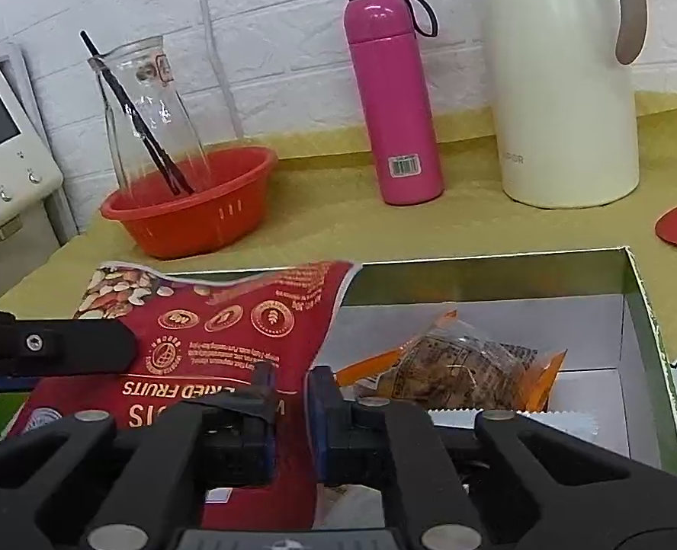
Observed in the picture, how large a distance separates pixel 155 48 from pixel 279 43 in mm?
144

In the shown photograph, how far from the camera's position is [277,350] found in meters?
0.155

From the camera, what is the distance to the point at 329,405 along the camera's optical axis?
0.343 ft

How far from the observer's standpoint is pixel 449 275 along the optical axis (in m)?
0.264

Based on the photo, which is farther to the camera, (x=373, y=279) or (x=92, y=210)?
(x=92, y=210)

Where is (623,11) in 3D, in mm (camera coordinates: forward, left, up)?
(340, -209, 182)

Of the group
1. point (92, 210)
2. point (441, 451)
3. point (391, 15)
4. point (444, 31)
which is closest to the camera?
point (441, 451)

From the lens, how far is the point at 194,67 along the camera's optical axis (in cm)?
60.7

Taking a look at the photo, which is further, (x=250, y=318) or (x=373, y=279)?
(x=373, y=279)

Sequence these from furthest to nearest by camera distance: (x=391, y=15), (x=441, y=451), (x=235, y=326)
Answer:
(x=391, y=15) > (x=235, y=326) > (x=441, y=451)

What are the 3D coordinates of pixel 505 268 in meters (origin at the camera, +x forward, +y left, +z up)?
(0.253, -0.076, 0.002)

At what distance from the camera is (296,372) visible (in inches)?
5.93

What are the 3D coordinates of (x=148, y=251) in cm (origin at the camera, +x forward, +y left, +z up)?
(53.6, 18.5, 2.2)

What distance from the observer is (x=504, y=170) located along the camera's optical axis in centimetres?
49.4

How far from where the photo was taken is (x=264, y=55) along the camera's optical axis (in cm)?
58.1

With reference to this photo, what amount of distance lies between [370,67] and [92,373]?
41.1 cm

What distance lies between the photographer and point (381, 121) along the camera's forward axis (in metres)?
0.508

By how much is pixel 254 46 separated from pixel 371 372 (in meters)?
0.455

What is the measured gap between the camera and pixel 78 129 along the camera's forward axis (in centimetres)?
68.8

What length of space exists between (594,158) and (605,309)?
227 millimetres

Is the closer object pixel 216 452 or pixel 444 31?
pixel 216 452

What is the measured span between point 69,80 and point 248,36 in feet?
0.875

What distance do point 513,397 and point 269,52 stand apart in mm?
482
